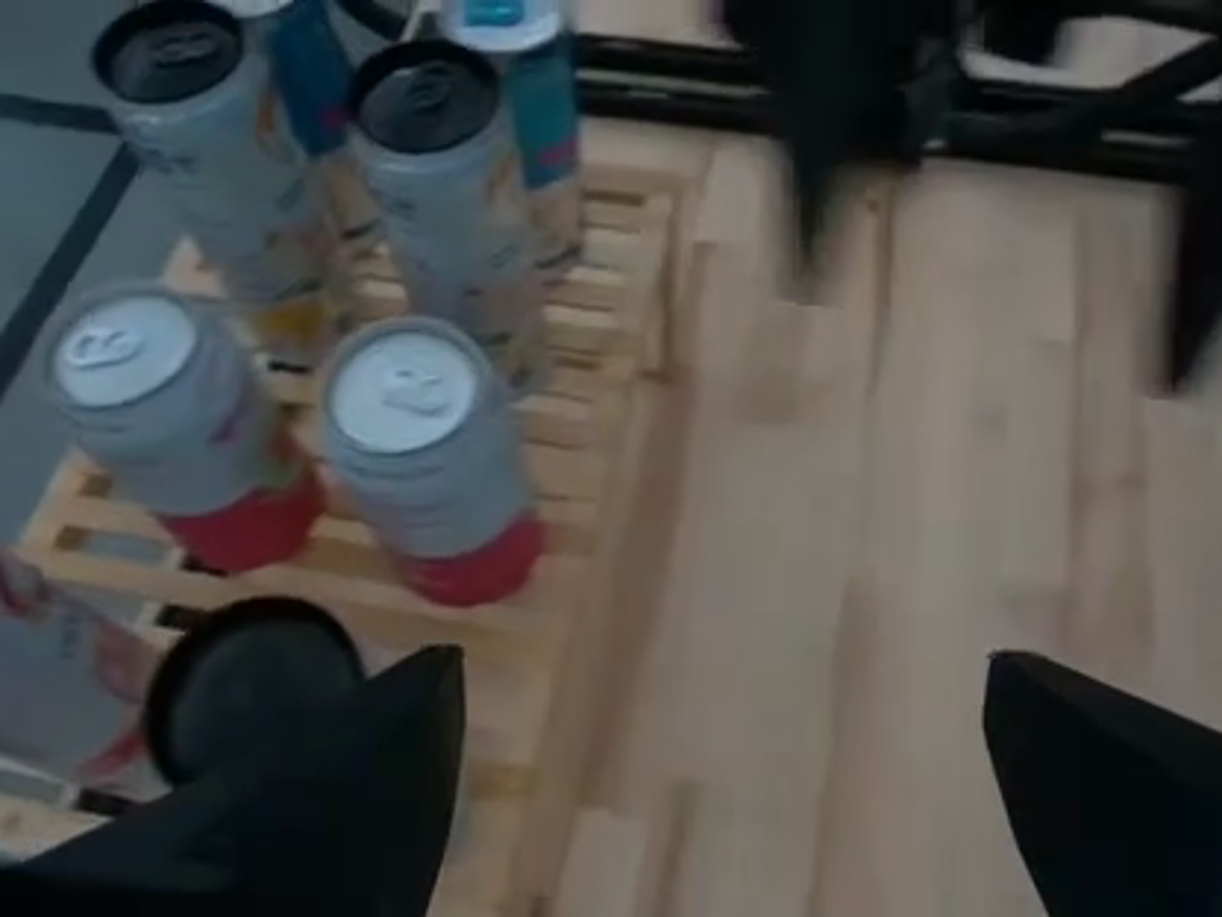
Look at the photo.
Could you estimate how far the silver can located at (436, 148) is from the camera? Give it in inches. Answer in a sentence.
The camera depth at the silver can located at (436, 148) is 12.4 in.
Could you estimate how far the pale can located at (168, 410) is from the camera? Give it in inches. Answer in a sentence.
The camera depth at the pale can located at (168, 410) is 12.6 in.
Could you tell me how far apart the silver can located at (436, 148) and the pale can located at (168, 410) really are? Give it in inches. Answer in a sentence.
The silver can located at (436, 148) and the pale can located at (168, 410) are 4.9 in apart.
How long is the pale can located at (168, 410), as best you can tell? Give it in inches. Answer in a sentence.
At full length, the pale can located at (168, 410) measures close to 4.8 in.
will need to grip the pale can located at (168, 410), how wide is it
Give it in inches. Answer in a sentence.
A gripper closing on the pale can located at (168, 410) needs an opening of about 2.4 in.
